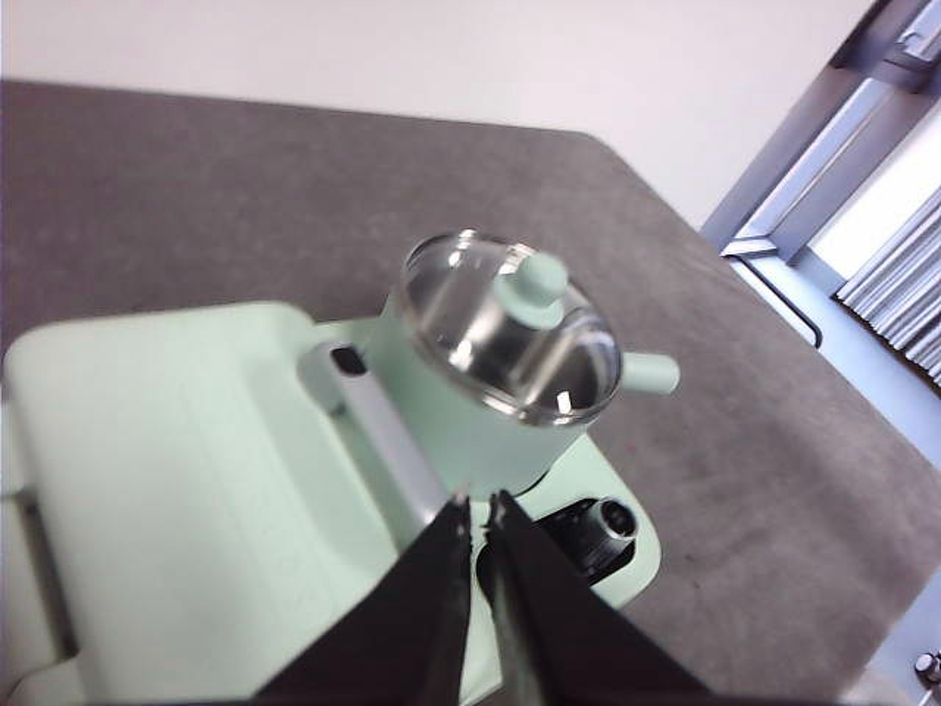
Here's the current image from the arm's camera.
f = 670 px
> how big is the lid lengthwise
about 152mm
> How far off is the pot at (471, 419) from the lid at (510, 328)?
about 64mm
